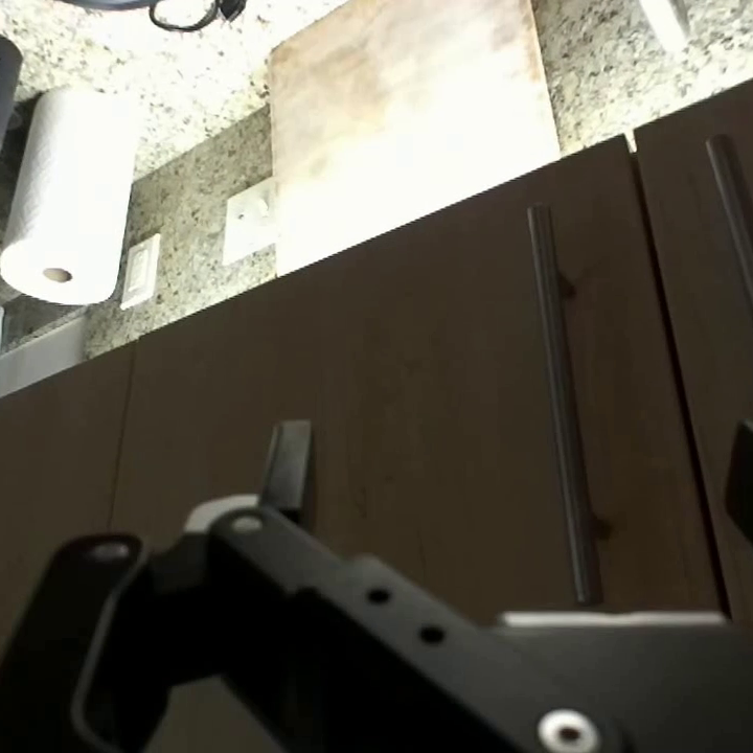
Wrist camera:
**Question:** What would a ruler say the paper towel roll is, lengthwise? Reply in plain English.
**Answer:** Roughly 326 mm at its longest.

